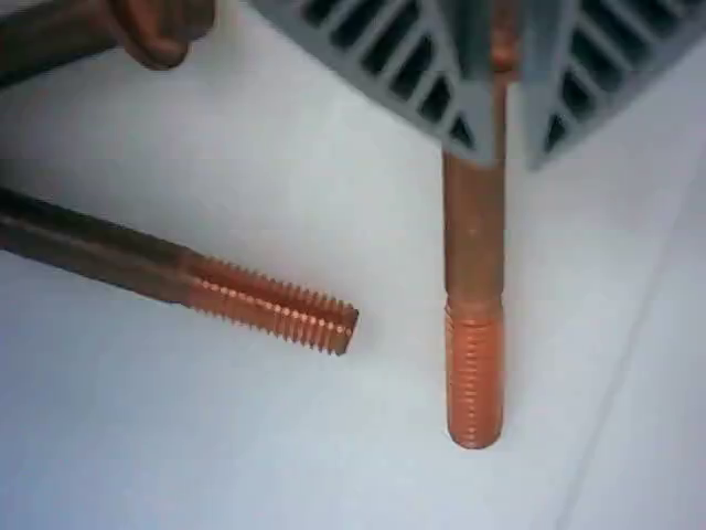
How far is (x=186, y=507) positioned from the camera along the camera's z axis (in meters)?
0.14

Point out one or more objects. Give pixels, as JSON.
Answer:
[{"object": "copper bolt", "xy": [474, 332]}]

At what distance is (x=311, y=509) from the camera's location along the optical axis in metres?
0.14

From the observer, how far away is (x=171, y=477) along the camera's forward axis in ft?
0.46
